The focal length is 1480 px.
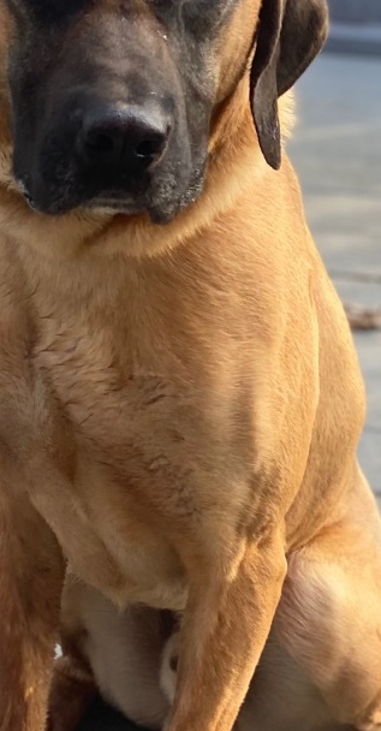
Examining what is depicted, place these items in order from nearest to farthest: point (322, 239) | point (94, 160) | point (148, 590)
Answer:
point (94, 160), point (148, 590), point (322, 239)

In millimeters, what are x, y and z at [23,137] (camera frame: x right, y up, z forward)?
(-210, 286, 1869)

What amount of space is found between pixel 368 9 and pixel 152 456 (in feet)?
28.2

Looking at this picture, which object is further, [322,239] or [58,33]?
[322,239]

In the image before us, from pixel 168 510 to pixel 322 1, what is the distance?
731mm

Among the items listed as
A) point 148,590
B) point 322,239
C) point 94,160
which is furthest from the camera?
point 322,239

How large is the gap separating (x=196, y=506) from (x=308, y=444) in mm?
229

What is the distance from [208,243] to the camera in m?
1.96

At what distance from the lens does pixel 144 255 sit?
1949 millimetres

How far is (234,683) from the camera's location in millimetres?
1961

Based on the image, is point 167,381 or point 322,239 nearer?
point 167,381

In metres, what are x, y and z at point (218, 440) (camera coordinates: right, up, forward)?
(0.04, -0.10, 1.90)

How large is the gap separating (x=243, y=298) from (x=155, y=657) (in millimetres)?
720

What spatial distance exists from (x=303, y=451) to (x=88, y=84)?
60 centimetres

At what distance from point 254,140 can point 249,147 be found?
2cm

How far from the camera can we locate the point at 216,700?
1.95 m

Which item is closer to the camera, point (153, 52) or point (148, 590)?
point (153, 52)

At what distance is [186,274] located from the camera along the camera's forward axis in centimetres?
195

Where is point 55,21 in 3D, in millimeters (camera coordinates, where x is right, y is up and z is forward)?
(-166, 424, 1839)

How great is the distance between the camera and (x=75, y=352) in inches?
75.6

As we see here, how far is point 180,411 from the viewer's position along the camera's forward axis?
1890mm

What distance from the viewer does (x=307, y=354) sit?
6.76 ft

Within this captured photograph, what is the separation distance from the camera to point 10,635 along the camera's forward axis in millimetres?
2105
